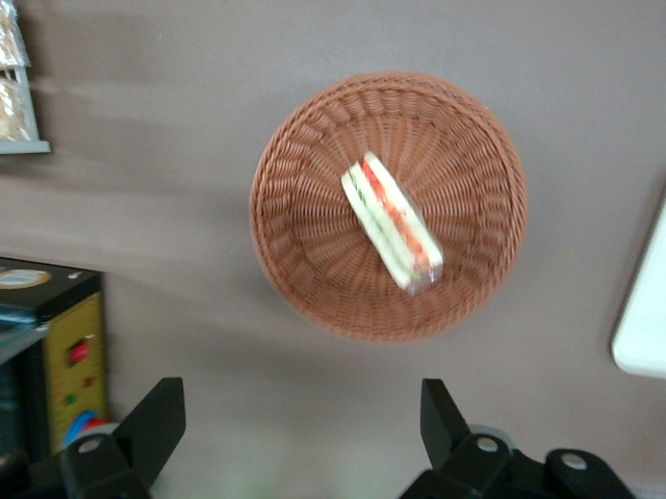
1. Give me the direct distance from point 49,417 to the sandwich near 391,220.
442 mm.
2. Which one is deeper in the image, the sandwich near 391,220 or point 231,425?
Point 231,425.
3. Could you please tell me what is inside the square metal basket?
The basket is actually round and woven, and it holds a wrapped sandwich.
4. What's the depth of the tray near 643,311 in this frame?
501 mm.
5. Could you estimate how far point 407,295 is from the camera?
494 mm.
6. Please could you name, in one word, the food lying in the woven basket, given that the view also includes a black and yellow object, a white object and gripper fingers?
Sandwich
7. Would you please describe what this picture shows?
A wrapped sandwich lies in a round brown woven basket on a grey surface, with a black and yellow object at the left, a white object at the right edge and black gripper fingers at the bottom.
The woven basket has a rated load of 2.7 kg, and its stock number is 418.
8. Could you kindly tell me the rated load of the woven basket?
2.7 kg
